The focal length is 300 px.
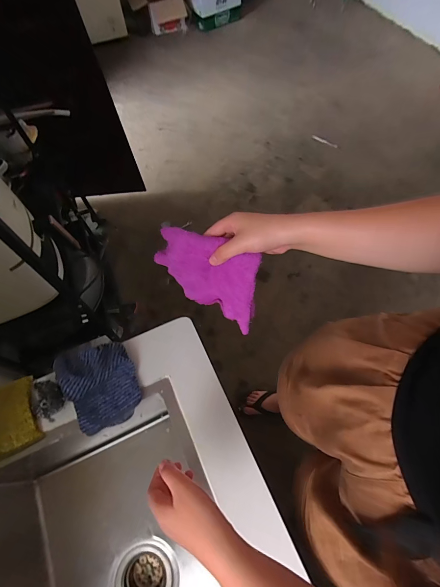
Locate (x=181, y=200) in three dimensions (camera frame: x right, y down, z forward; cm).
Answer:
(-22.5, -53.6, 173.0)

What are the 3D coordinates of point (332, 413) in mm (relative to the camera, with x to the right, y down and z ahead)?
(154, 164, 409)

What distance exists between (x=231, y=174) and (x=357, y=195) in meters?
0.74

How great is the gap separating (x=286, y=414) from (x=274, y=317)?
0.86 meters

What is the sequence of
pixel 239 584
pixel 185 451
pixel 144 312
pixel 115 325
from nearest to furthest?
1. pixel 239 584
2. pixel 185 451
3. pixel 115 325
4. pixel 144 312

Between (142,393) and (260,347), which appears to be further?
(260,347)

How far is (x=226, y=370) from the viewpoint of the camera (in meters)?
1.25

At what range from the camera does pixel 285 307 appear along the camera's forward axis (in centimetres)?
141.1

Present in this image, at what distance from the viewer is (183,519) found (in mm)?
319

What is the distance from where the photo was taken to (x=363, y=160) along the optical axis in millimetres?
1713

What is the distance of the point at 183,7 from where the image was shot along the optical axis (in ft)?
6.63

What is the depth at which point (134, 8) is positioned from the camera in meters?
1.93

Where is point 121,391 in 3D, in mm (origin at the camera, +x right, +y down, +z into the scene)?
(-176, 175, 535)

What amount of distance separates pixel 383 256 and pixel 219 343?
0.98 metres

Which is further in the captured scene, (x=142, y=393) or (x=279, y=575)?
(x=142, y=393)

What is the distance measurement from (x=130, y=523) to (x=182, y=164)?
1668 mm

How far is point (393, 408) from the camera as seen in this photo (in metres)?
0.33

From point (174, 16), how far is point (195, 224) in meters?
1.53

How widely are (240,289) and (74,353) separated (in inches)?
30.78

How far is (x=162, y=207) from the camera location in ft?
5.62

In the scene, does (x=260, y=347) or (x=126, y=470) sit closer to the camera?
(x=126, y=470)

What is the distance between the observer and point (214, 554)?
292mm

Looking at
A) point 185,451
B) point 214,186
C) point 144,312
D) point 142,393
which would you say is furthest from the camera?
point 214,186
